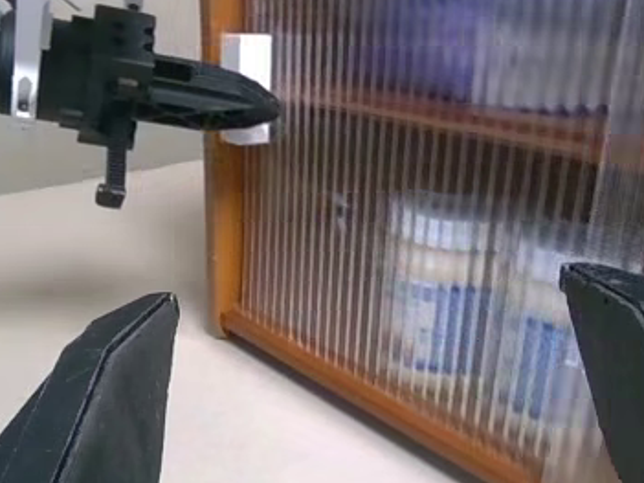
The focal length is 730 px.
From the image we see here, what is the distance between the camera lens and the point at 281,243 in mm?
368

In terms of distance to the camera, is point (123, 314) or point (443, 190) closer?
point (123, 314)

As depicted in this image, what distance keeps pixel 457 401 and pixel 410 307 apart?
0.145 ft

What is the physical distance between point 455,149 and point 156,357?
0.695 ft

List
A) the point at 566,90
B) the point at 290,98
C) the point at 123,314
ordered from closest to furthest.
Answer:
1. the point at 123,314
2. the point at 566,90
3. the point at 290,98

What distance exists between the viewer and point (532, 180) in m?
0.266

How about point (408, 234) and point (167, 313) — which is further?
point (408, 234)

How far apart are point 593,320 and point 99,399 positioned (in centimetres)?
6.4

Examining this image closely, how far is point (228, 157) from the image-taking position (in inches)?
14.97

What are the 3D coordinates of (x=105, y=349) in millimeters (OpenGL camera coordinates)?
(-25, -13, -82)

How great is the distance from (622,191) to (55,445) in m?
0.218

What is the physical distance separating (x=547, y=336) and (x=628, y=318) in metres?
0.194

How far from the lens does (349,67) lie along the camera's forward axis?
318mm

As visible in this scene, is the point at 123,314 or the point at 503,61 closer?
the point at 123,314

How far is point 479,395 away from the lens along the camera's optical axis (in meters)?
0.297

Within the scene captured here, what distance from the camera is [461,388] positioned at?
303 millimetres

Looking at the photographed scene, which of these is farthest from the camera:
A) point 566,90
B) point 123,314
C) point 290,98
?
point 290,98

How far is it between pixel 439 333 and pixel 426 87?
0.102 meters

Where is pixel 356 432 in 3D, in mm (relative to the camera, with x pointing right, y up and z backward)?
(18, -97, -367)

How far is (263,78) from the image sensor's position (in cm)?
35.2

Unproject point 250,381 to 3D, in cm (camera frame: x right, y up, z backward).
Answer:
(-4.0, -7.9, -40.7)

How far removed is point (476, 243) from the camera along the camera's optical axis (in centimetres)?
28.8

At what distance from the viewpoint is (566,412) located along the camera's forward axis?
271mm
